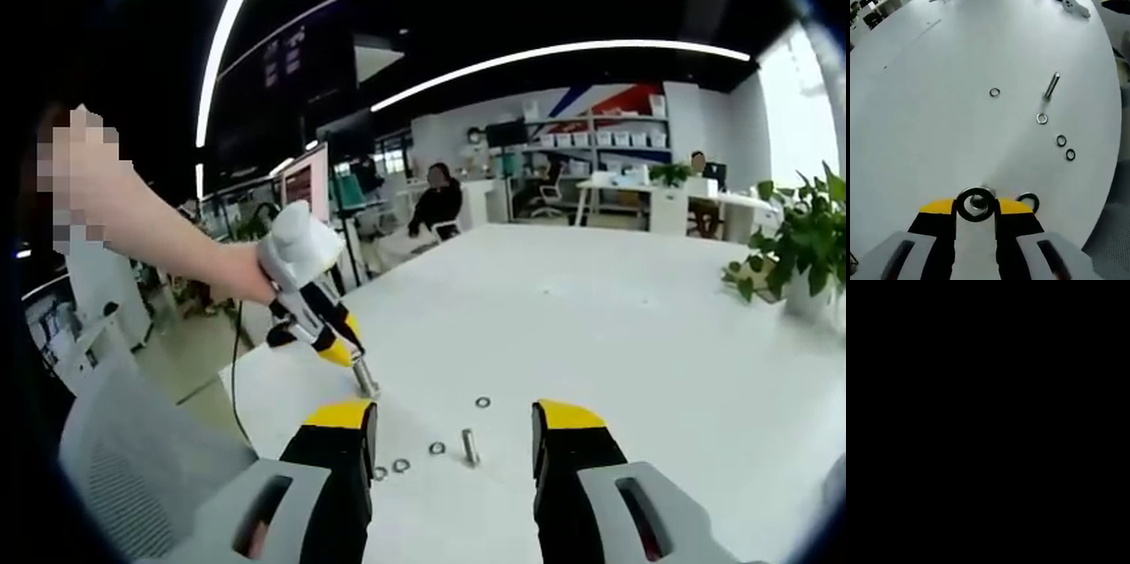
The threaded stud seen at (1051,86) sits 0.20 m from the camera.
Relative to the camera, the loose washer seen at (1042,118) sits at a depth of 0.22 m.
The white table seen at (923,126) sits 0.23 m from the camera.
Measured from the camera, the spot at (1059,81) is 0.24 m away.
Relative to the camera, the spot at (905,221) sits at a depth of 0.18 m.
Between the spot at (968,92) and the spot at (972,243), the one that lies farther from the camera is the spot at (968,92).
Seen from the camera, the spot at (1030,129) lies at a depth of 0.22 m.
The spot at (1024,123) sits 0.22 m from the camera.
